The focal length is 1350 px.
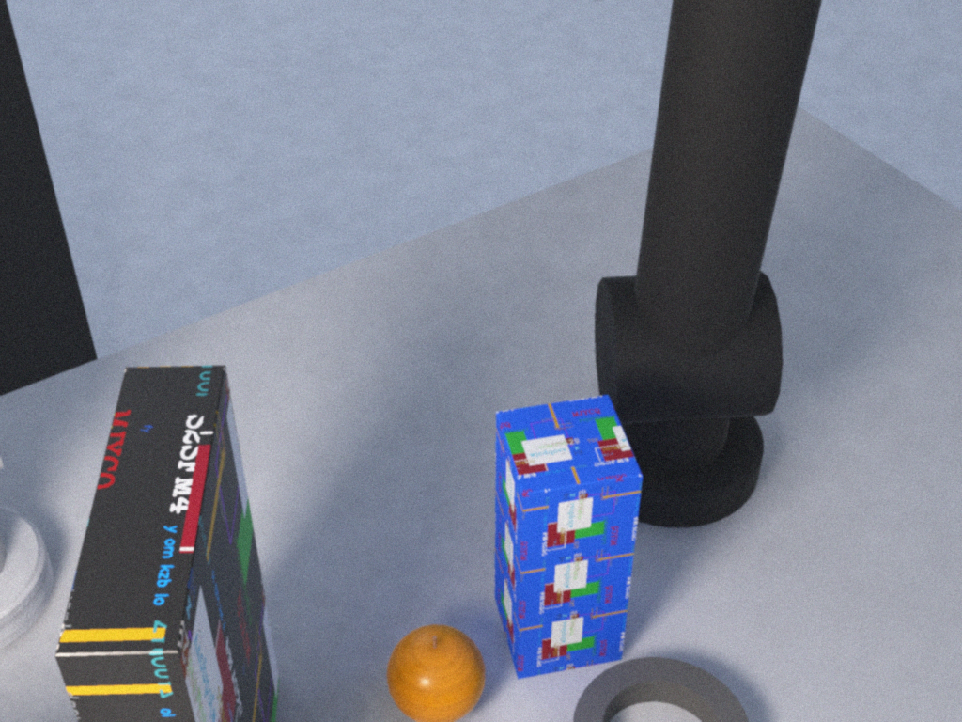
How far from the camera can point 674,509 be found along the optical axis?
995 millimetres

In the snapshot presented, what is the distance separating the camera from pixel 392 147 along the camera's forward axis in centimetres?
304.9

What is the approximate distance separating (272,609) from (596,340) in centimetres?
30.9

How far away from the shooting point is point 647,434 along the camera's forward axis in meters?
0.997

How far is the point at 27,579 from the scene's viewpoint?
3.065 feet

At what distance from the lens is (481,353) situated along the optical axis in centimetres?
116.2

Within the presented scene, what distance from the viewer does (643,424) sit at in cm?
99.3

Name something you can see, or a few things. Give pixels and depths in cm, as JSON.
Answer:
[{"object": "box", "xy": [170, 566], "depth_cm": 61.9}]

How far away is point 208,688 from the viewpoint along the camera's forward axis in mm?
652

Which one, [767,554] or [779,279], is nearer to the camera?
[767,554]

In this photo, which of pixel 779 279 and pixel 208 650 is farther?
pixel 779 279

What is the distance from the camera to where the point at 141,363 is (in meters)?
1.153

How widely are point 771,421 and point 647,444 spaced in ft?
0.487

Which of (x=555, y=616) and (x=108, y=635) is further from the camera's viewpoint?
(x=555, y=616)

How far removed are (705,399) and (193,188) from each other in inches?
85.36

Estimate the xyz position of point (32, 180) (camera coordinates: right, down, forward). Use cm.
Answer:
(-68.6, -27.6, 207.0)

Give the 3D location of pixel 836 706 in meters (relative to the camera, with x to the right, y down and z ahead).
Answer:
(0.236, 0.229, 0.898)

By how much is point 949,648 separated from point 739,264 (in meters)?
0.310
